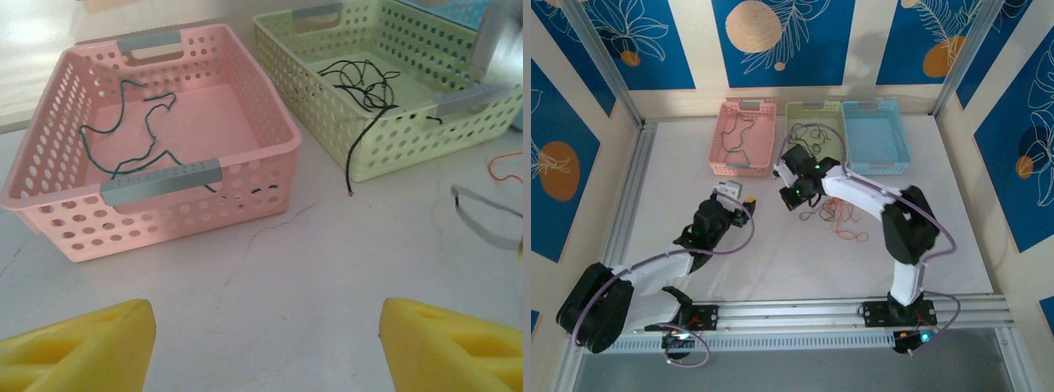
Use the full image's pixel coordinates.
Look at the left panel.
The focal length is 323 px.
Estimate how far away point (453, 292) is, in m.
0.23
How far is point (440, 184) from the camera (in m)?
0.31
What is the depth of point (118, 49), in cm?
40.6
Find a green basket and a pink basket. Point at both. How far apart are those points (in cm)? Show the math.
Green basket: at (408, 147), depth: about 30.0 cm
Pink basket: at (164, 221), depth: about 25.5 cm
Gap in the image plane: about 22.5 cm
Depth gap = 30.0 - 25.5 = 4.5 cm
Total distance = sqrt(gap in the image plane^2 + depth gap^2) = sqrt(22.5^2 + 4.5^2) = 22.9 cm
